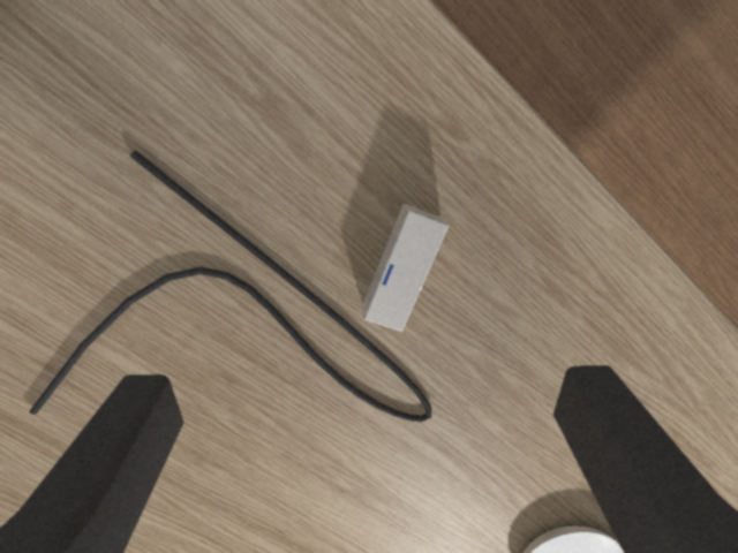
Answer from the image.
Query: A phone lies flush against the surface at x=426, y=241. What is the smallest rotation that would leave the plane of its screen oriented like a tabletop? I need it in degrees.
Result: 0
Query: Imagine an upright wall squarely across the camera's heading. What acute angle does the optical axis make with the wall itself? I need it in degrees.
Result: 19
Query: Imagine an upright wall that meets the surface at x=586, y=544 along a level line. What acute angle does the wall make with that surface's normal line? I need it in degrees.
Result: 0
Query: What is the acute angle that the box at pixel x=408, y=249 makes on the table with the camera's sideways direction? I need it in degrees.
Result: 69
